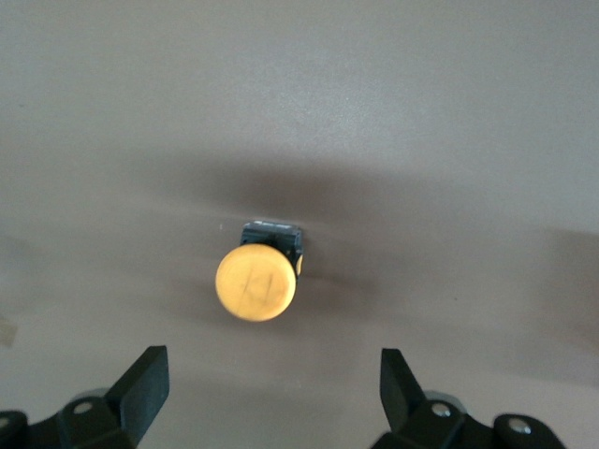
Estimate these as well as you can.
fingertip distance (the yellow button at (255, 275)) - 4 cm
